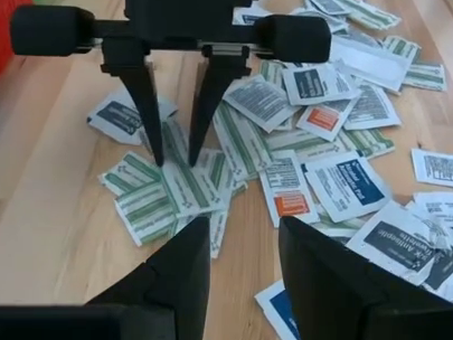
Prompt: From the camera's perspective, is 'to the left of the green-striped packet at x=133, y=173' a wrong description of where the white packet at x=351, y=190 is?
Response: yes

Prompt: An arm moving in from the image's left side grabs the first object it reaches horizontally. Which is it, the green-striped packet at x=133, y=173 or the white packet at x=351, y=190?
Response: the green-striped packet

